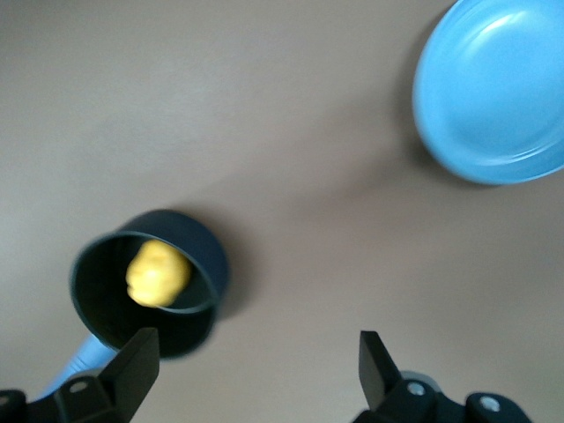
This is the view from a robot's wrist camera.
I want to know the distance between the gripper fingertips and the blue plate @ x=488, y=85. approx. 331 mm
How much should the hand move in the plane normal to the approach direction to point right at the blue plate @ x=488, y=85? right: 215 mm and up: 165 mm
